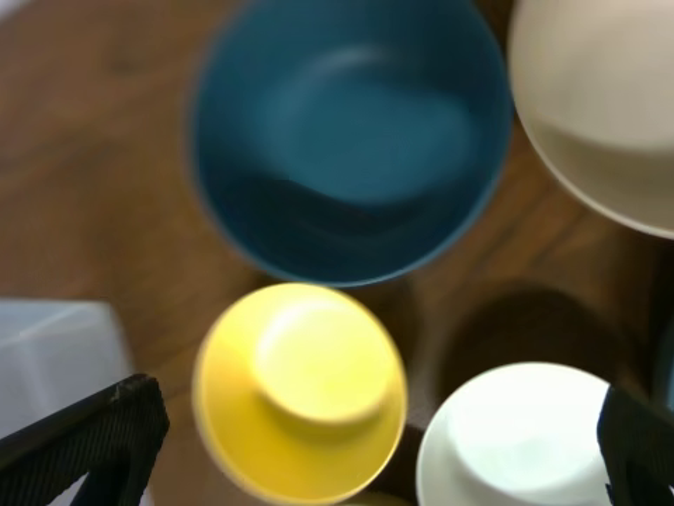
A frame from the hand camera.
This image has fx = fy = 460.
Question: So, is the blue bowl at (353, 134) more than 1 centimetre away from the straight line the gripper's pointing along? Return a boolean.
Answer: True

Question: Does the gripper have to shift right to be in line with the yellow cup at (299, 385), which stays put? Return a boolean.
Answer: False

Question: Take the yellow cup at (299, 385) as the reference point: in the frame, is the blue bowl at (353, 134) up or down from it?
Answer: Up.

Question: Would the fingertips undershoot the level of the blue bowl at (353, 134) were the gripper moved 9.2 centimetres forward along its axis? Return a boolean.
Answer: True

